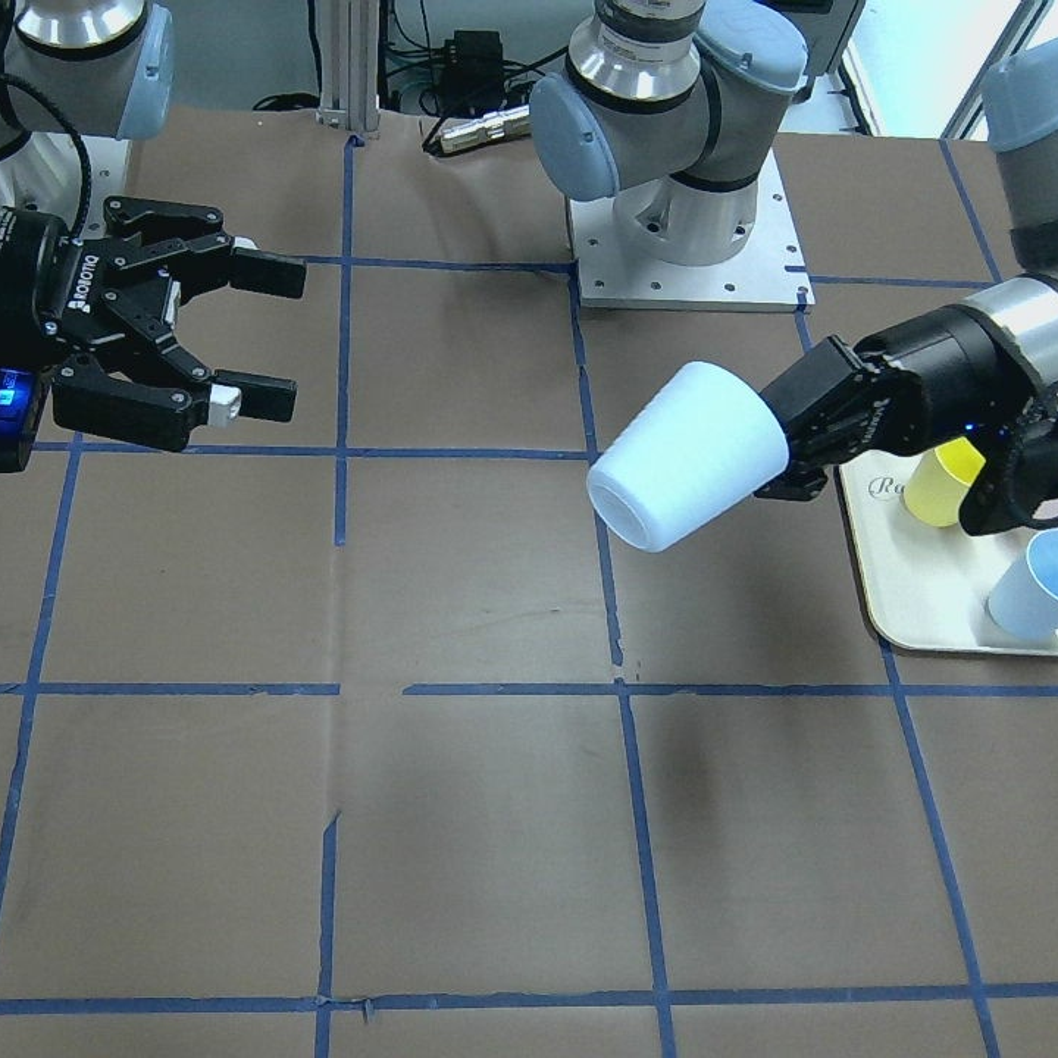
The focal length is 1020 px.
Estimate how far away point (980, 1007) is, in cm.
75.0
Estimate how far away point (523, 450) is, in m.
0.982
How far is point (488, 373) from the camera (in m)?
1.028
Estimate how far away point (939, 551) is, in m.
0.942
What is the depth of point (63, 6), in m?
0.853
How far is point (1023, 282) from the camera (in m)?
0.584
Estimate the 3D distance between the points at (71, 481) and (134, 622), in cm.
16.2
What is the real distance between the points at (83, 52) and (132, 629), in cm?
49.6
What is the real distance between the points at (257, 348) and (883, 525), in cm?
62.5
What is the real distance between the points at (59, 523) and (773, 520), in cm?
65.2
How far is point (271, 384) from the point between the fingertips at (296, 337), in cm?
4.9
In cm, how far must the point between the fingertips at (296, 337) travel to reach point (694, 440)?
20.8
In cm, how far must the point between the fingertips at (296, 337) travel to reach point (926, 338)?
34.7
